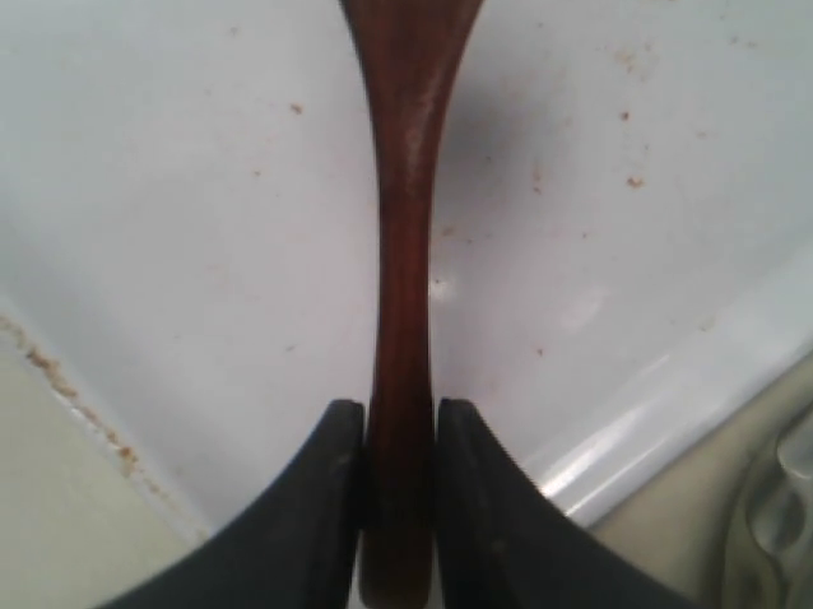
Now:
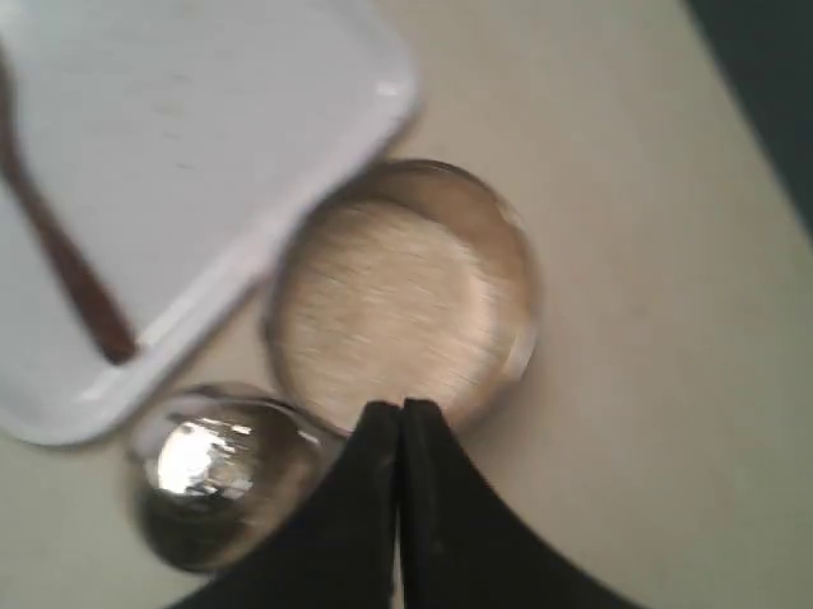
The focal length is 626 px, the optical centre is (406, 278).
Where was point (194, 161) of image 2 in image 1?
[671, 176]
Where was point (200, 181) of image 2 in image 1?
[668, 219]
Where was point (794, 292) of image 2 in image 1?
out of view
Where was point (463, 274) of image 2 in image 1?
out of view
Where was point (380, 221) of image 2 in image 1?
out of view
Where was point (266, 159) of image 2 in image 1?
[796, 202]
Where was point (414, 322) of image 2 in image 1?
out of view
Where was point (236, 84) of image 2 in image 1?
[799, 35]
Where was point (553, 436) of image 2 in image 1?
out of view
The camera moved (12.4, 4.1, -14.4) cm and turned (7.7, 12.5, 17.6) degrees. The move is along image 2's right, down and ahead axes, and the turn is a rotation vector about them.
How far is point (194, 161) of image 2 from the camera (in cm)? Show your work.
Match in image 1: (671, 176)
Lens distortion: small
Without the rotation = (671, 176) rotated by (-7.7, -12.5, -17.6) degrees = (493, 214)
Shift in x = 493 - 194 = 299 px
Pixels from centre = 493 - 406 = 87 px
Depth = (focal length × move right - pixels from centre × move ahead) / shift = (626 × 12.4 - 87 × (-14.4)) / 299 = (7762.4 - (-1252.8)) / 299 = 9015.2 / 299 = 30.2 cm
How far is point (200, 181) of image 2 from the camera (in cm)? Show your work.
Match in image 1: (668, 219)
Lens distortion: small
Without the rotation = (668, 219) rotated by (-7.7, -12.5, -17.6) degrees = (504, 252)
Shift in x = 504 - 200 = 304 px
Pixels from centre = 504 - 406 = 98 px
Depth = (focal length × move right - pixels from centre × move ahead) / shift = (626 × 12.4 - 98 × (-14.4)) / 304 = (7762.4 - (-1411.2)) / 304 = 9173.6 / 304 = 30.2 cm
